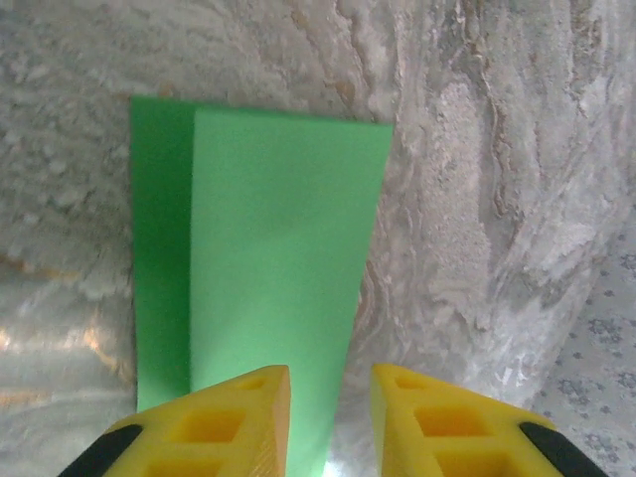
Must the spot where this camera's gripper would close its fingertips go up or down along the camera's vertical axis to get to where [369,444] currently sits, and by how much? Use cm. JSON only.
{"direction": "down", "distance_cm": 10.1}

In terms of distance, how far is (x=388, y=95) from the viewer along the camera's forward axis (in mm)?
149

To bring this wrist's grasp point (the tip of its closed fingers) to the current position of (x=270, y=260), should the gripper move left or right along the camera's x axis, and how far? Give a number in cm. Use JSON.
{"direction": "left", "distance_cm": 1.8}

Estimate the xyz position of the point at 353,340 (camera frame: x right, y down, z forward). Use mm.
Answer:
(15, 51, 197)

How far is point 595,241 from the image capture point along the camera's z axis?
477 mm

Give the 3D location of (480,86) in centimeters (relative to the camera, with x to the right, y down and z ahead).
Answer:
(7.6, -7.4, 18.8)

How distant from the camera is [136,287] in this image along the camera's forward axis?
0.361 feet

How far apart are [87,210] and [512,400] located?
1.796 ft

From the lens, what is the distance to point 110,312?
10.9 centimetres

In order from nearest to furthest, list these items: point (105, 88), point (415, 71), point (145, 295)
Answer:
point (105, 88) < point (145, 295) < point (415, 71)

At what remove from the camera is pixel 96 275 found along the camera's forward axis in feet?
0.336

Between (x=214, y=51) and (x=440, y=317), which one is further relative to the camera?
(x=440, y=317)

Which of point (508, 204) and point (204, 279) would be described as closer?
point (204, 279)

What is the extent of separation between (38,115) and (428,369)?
264 millimetres

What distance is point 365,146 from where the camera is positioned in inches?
5.59

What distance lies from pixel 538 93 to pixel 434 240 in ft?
0.368

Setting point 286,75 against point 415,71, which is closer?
point 286,75

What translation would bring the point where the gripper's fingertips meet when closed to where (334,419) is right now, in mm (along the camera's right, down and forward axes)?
(5, 64, 119)

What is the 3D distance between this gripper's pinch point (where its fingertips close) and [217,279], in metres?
0.042

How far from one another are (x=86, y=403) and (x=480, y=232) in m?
0.222

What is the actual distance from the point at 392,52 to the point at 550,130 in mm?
176

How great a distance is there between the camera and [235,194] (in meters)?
0.103

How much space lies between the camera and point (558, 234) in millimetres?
363

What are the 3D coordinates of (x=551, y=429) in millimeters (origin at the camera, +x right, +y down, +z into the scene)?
(36, 30, 61)

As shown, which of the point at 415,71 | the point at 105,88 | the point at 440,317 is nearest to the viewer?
the point at 105,88

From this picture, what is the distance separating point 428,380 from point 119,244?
0.084m

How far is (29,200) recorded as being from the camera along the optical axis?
87 millimetres
